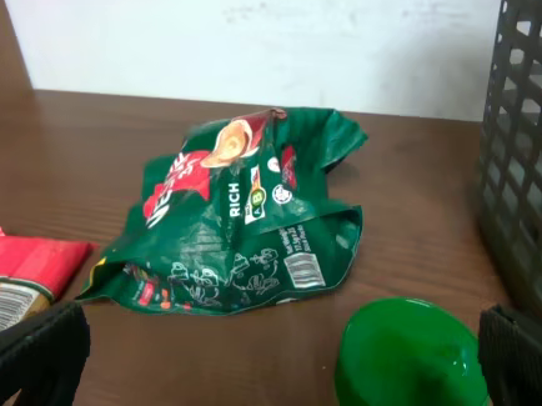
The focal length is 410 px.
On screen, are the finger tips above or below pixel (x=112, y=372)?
Above
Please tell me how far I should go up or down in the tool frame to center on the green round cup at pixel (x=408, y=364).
Down: 0.080 m
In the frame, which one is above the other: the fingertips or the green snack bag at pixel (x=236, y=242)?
The green snack bag at pixel (x=236, y=242)
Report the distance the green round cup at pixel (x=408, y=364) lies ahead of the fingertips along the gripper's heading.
0.055 m
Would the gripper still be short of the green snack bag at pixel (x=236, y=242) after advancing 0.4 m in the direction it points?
No
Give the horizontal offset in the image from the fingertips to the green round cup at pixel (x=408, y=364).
Right: 0.057 m
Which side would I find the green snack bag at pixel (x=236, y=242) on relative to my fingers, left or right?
Left
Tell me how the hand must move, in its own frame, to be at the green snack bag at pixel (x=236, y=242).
Left: 0.030 m, down: 0.084 m, forward: 0.155 m
